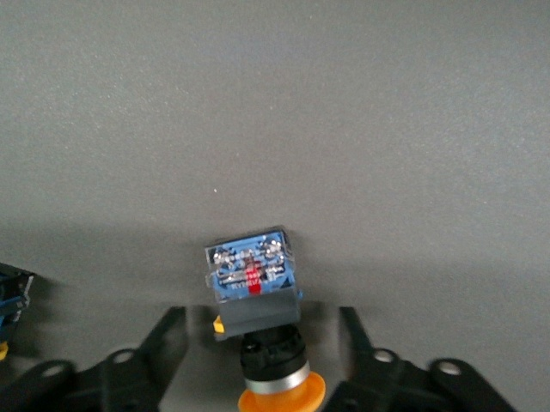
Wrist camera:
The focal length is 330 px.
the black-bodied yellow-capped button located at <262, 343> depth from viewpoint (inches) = 6
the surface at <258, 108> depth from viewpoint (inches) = 6
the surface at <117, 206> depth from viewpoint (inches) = 6
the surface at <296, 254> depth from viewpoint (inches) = 6
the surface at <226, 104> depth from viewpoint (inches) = 6
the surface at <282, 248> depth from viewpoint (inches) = 5
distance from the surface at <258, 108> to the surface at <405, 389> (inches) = 5
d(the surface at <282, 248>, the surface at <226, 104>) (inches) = 3
